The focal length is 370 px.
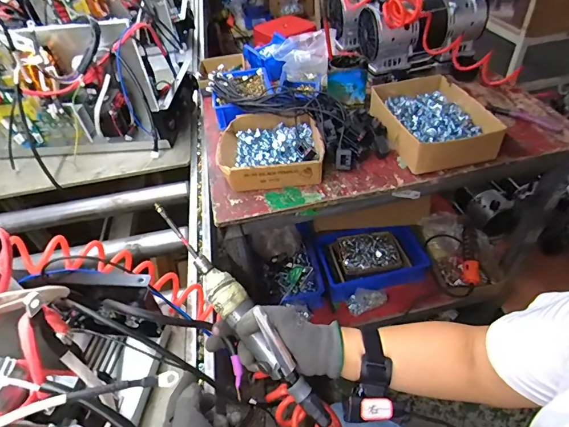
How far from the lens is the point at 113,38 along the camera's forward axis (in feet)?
2.721

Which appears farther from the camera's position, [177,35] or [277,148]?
[177,35]

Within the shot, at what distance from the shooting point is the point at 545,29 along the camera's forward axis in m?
2.215

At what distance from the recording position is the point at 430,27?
33.61 inches

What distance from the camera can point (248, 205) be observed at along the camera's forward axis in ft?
2.286

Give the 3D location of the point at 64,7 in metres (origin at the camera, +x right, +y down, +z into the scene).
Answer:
(-0.734, -0.688, 1.230)

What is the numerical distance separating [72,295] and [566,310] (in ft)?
1.750

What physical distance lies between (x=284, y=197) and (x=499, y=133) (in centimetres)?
40.4

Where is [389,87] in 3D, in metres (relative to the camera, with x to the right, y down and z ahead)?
(0.240, -0.288, 0.843)

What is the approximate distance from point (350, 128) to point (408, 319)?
0.626 meters

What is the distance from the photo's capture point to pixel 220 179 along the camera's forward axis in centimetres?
75.1

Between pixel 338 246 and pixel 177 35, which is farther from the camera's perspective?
pixel 177 35

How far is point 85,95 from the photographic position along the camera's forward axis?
85.5cm

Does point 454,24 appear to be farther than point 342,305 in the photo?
No

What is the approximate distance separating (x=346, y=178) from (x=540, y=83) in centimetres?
203.1

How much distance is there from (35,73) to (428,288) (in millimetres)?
1106

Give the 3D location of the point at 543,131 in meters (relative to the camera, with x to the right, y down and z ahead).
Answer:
(0.528, -0.168, 0.752)

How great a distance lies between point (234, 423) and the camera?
41.8 centimetres

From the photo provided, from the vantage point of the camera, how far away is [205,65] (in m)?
1.122

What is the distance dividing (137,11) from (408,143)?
1.109 m

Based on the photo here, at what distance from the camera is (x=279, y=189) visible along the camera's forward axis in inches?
28.34

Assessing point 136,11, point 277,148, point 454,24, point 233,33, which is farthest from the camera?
point 233,33

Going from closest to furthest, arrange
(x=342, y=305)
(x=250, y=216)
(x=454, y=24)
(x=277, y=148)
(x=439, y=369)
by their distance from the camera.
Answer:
(x=439, y=369) < (x=250, y=216) < (x=277, y=148) < (x=454, y=24) < (x=342, y=305)
